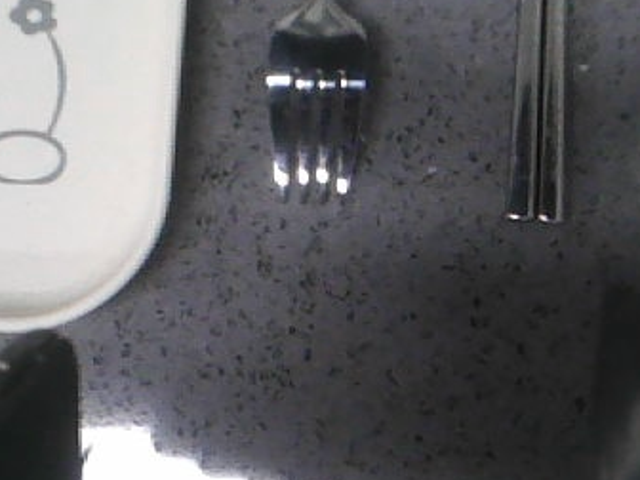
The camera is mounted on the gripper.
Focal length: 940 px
Prompt: The spot at 140,90 — depth in inches? Return JSON.
Response: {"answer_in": 9.3}

Prompt: How far does the spot at 229,458 lie from the point of view of this shot in inches? Return JSON.
Response: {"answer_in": 9.1}

Prompt: Depth estimate for the spot at 332,450, please. Report lengths in inches. Return JSON.
Response: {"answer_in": 9.1}

